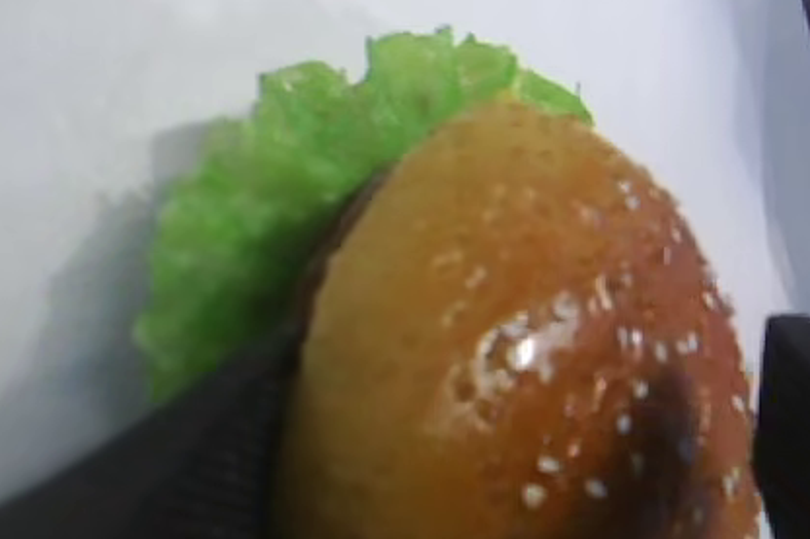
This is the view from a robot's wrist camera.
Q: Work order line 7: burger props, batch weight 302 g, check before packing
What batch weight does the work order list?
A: 302 g
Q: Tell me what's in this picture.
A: A close-up of a shiny, sesame-topped bun with frilly green lettuce sticking out beside it, dark gripper fingers on either side, and a white surface behind.
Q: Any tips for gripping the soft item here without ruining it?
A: Close the jaws gently around its sides so it doesn't get squashed.
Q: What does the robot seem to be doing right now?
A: It seems to be picking up or placing a piece of food with its gripper.
